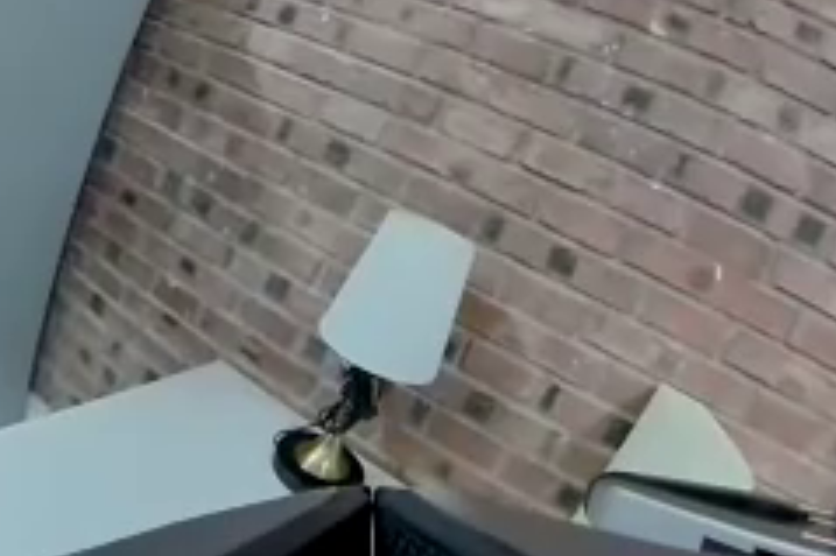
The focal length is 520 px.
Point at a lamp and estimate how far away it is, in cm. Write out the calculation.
Pixel: (386, 323)
Endpoints: (323, 336), (417, 383)
Size in pixels = √((417 - 323)² + (383 - 336)²) = 105 px
Actual size ≈ 12.5 cm
Depth = focal length × actual size / size in pixels = 520 × 12.5 / 105 = 61.9 cm
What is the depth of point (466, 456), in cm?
74.1
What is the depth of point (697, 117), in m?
0.632
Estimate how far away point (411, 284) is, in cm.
61.6
